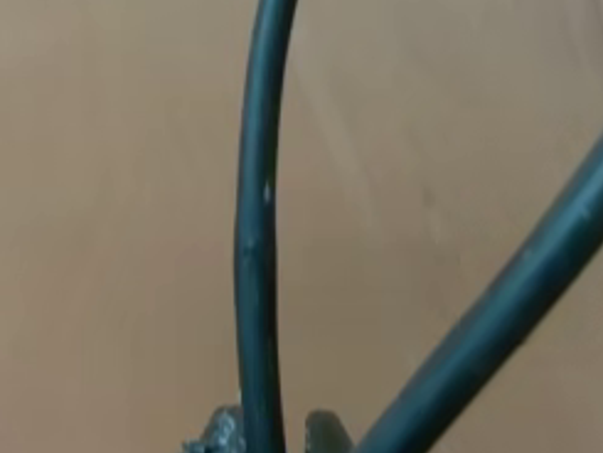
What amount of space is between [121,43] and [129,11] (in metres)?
0.02

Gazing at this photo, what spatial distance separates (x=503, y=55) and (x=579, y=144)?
48 mm

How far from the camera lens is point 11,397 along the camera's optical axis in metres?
0.75

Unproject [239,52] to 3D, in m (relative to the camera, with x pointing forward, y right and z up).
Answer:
(0.403, -0.031, 0.089)

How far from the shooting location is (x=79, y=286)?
0.59 m

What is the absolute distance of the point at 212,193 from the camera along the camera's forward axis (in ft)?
1.52

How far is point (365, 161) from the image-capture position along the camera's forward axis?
0.39 metres

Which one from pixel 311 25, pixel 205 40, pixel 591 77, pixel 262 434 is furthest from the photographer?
pixel 205 40

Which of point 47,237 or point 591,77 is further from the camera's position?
point 47,237

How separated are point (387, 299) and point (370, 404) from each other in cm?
8.0

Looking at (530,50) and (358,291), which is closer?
(530,50)

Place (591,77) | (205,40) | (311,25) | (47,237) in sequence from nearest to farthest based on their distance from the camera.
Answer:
(591,77) → (311,25) → (205,40) → (47,237)

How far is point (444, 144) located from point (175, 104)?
0.16 meters

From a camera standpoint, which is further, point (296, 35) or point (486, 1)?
point (296, 35)

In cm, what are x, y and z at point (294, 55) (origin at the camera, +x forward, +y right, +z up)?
(38.6, -0.4, 8.4)

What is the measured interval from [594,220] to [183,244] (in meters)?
0.45

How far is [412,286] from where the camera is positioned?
41.5 centimetres

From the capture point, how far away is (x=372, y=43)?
1.180 ft

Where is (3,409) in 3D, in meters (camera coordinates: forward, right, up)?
(0.768, -0.281, -0.172)

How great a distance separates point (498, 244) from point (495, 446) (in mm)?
124

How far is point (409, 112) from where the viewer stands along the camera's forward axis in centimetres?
36.6

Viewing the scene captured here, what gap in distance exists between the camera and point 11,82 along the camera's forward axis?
0.52 m

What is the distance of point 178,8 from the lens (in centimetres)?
41.2
